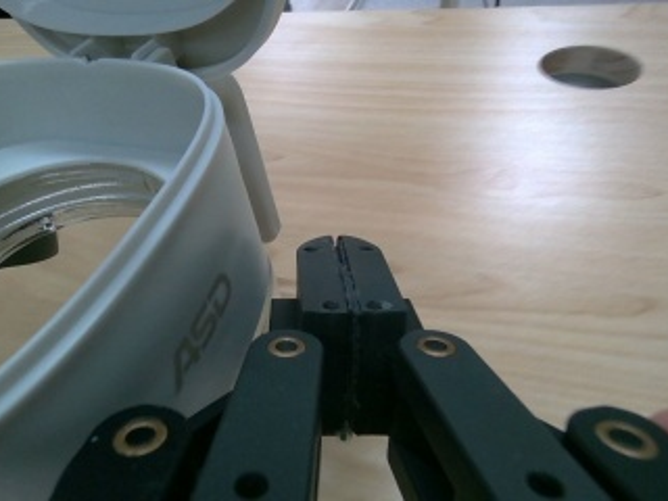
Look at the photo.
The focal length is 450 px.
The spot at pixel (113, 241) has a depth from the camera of 0.197 metres.
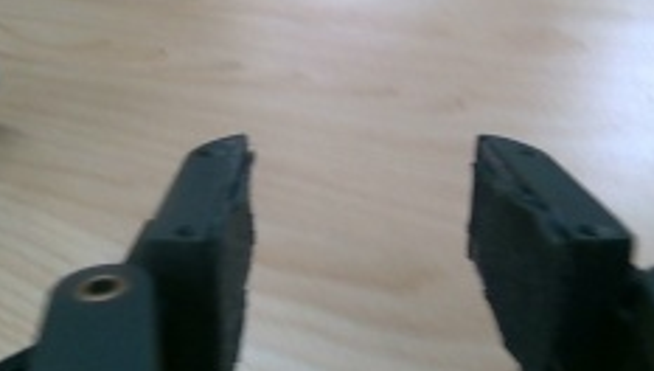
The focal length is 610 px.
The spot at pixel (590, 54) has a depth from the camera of 0.294 metres.
